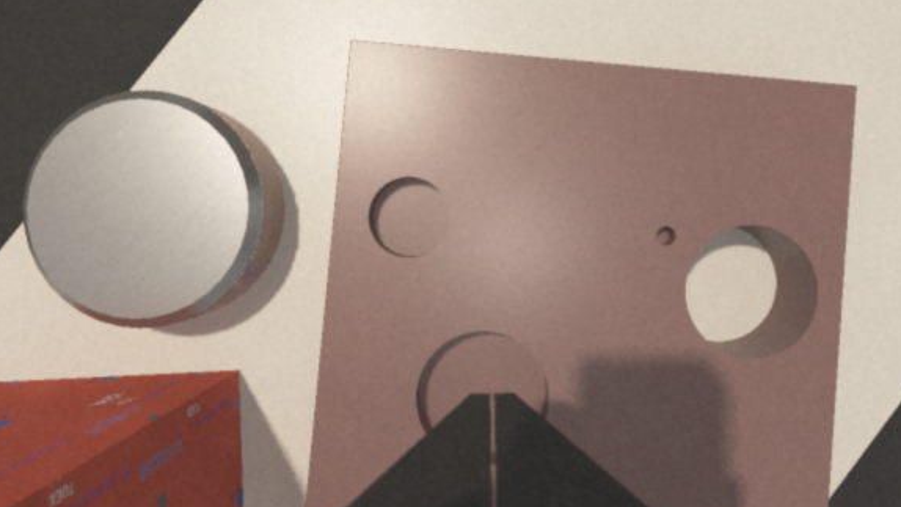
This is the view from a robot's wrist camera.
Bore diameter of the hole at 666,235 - 0.7 cm
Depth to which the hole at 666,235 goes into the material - 0.9 cm
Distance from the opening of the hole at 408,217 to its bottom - 1.0 cm
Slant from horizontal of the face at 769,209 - 0 deg
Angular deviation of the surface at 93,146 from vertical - 90 deg
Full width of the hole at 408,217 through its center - 2.8 cm
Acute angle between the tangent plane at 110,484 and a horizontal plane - 90 deg
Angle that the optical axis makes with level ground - 86 deg
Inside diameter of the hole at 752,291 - 4.7 cm
